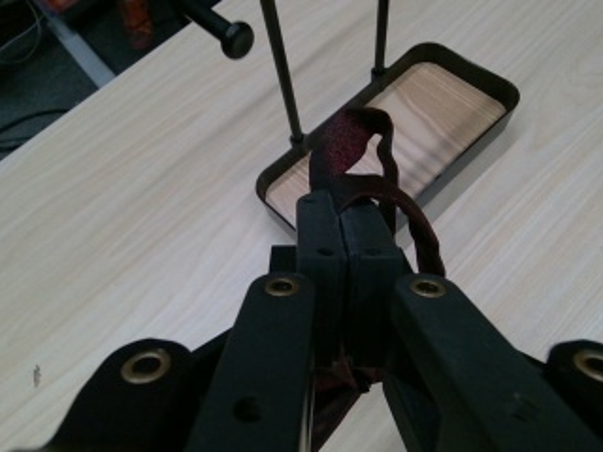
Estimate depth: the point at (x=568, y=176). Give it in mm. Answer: It's about 303 mm away.
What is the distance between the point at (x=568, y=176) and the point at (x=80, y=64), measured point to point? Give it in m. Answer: Roughly 1.569 m.
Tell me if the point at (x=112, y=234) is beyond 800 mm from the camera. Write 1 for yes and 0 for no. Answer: 0
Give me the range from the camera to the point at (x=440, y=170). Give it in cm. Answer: Estimated at 30.9 cm.
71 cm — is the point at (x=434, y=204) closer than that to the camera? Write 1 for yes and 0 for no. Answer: 1
